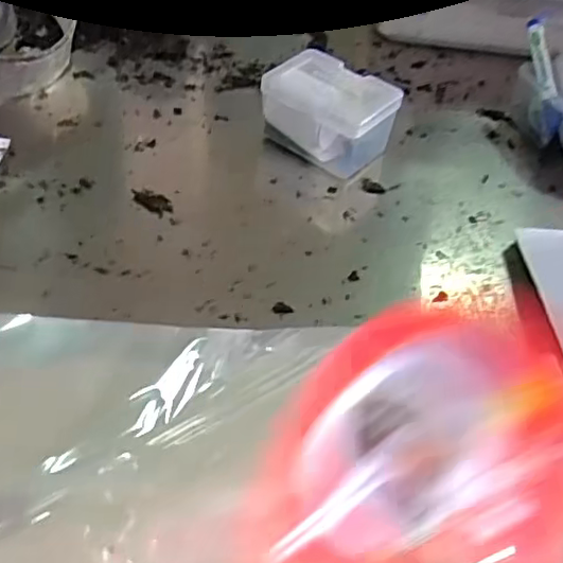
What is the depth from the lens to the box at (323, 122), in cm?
71.5
